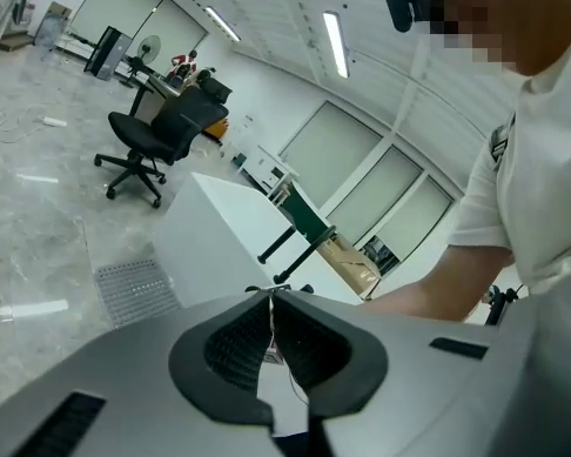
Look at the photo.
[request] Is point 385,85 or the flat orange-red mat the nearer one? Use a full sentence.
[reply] This photo doesn't show any flat orange-red mat.
